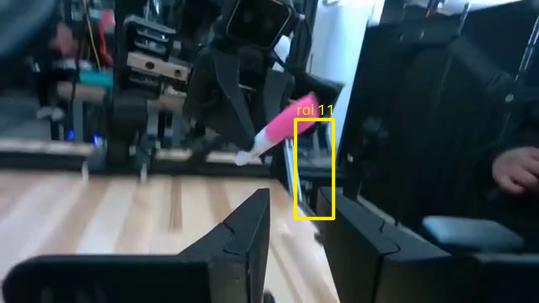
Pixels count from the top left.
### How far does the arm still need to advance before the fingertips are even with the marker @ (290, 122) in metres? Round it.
About 0.05 m

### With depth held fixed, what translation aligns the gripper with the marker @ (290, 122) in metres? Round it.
Left by 0.00 m / up by 0.02 m

